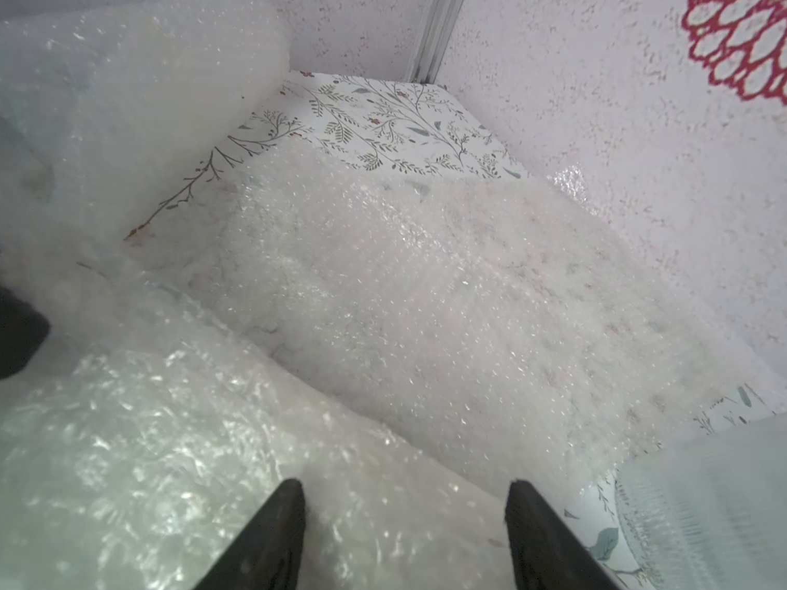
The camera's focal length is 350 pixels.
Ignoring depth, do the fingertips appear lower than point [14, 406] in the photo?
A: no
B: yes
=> B
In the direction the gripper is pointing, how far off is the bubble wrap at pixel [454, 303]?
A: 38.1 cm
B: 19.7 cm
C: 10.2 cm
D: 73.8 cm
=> B
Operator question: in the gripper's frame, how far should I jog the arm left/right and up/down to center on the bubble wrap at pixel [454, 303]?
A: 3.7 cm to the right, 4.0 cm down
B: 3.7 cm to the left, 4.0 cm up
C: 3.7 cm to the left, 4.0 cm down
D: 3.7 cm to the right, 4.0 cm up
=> A
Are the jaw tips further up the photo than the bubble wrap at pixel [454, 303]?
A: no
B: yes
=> A
